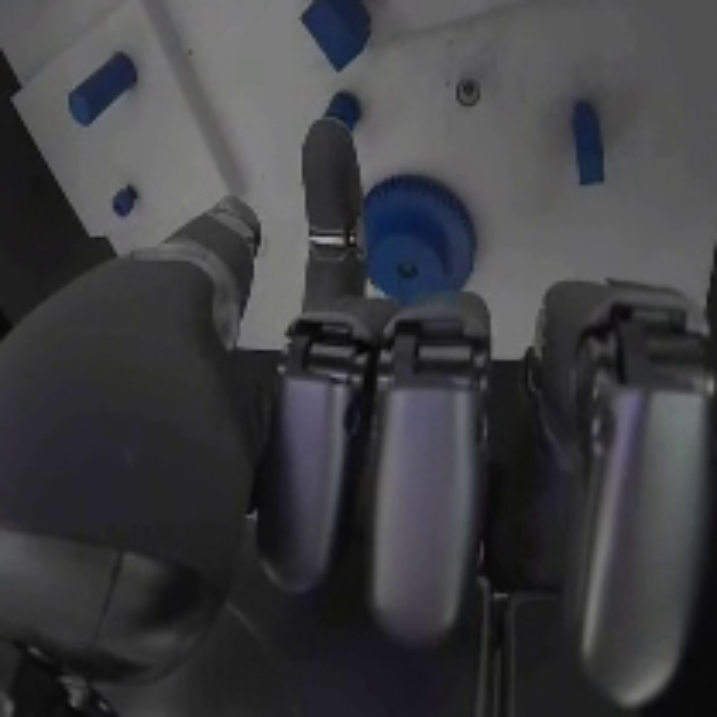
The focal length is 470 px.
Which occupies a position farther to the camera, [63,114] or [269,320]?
[269,320]

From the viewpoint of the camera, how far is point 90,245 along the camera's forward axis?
34.7cm

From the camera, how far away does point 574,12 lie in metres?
0.14

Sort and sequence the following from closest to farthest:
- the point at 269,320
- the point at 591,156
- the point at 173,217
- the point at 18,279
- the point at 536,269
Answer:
the point at 591,156 → the point at 536,269 → the point at 173,217 → the point at 269,320 → the point at 18,279

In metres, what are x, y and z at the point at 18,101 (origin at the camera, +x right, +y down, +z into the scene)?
(-0.220, -0.132, 0.230)

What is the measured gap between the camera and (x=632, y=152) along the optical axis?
17.0cm

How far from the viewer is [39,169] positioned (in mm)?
303

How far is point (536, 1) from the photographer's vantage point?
0.14m

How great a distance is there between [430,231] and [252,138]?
9.8 cm

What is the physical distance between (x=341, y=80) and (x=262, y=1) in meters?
0.04

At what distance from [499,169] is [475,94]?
0.04 metres

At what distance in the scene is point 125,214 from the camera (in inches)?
9.96

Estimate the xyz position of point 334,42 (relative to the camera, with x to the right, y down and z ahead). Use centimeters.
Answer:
(-0.5, -8.5, 14.3)

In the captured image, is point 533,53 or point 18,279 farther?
point 18,279

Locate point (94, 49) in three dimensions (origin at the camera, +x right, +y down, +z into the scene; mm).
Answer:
(-134, -127, 192)

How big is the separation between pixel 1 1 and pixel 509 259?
12.74 inches

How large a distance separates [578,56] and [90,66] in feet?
0.77

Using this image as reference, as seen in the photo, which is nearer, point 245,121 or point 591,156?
point 591,156

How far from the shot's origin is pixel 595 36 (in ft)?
0.48

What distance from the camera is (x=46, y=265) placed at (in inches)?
15.86

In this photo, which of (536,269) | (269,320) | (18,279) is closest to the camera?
(536,269)

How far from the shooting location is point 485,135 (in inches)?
7.37

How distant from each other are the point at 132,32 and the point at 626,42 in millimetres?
216
